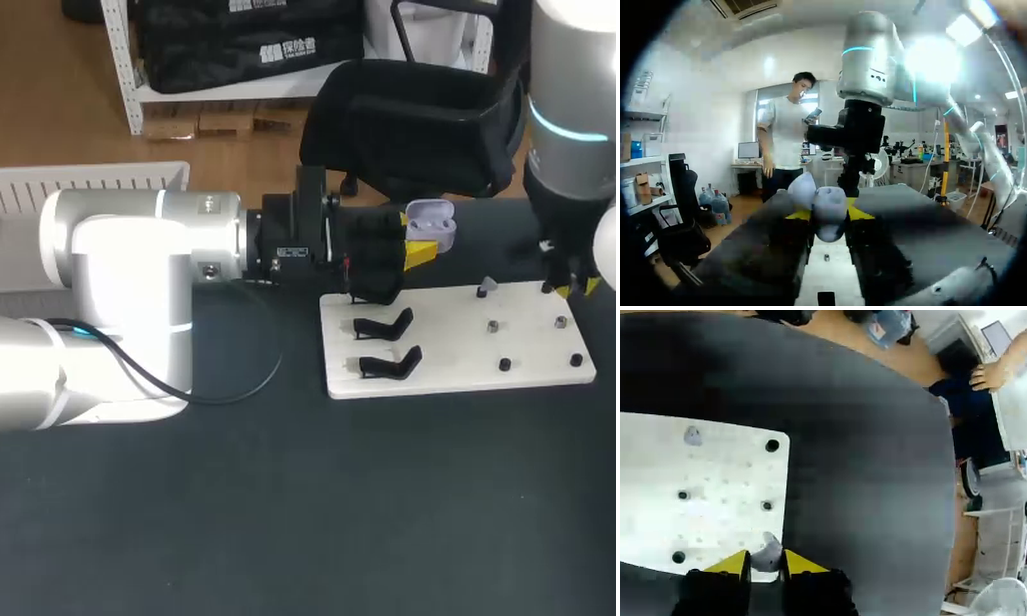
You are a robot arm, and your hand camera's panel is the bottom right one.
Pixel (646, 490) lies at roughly 6 in from the camera.
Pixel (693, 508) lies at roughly 7 in from the camera.
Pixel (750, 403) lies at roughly 9 in from the camera.
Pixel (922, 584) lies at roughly 12 in from the camera.
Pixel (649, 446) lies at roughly 6 in from the camera.
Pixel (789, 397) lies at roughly 10 in from the camera.
